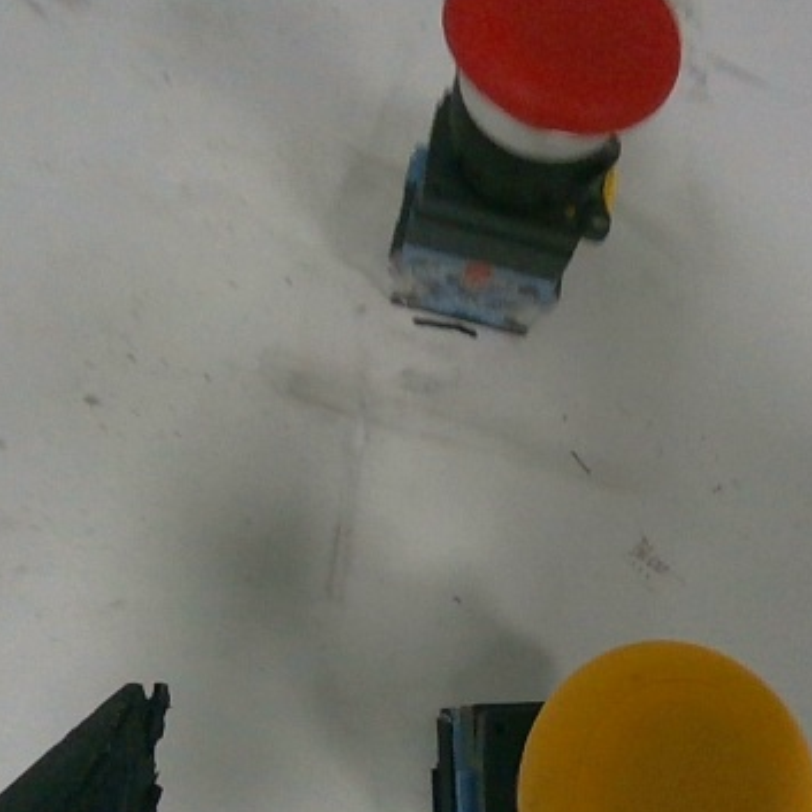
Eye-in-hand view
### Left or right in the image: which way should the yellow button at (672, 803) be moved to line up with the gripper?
left

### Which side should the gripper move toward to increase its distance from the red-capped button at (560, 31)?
left

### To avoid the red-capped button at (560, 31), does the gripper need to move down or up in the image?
down

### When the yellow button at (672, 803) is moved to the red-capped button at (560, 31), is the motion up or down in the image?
up

